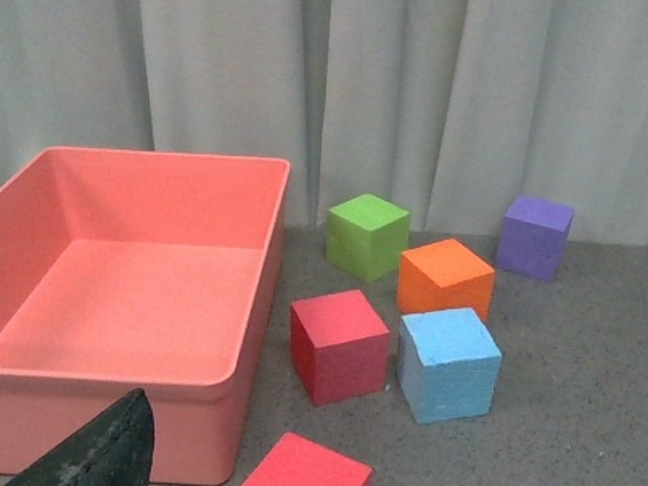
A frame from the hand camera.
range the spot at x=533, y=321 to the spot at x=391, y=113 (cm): 26.3
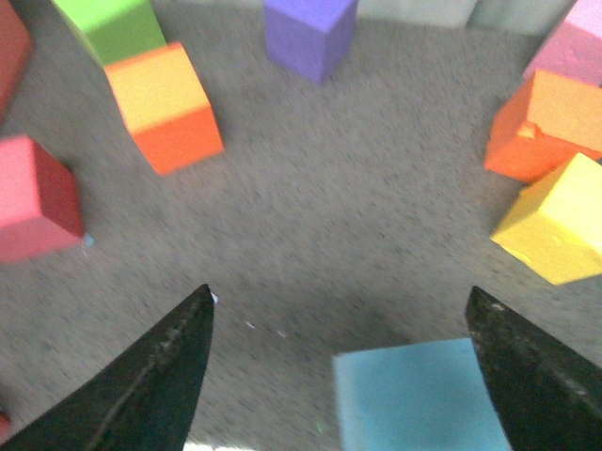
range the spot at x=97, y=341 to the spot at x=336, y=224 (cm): 19.8
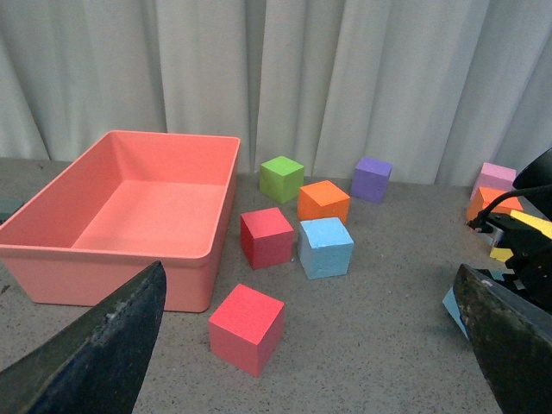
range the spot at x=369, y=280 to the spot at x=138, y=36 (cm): 58.0
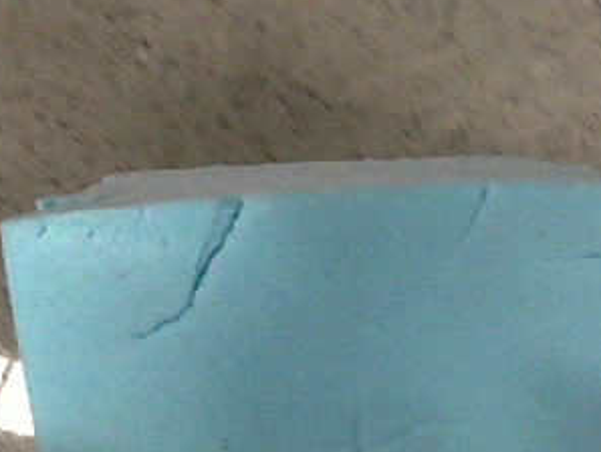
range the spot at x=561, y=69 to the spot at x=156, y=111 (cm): 12.0
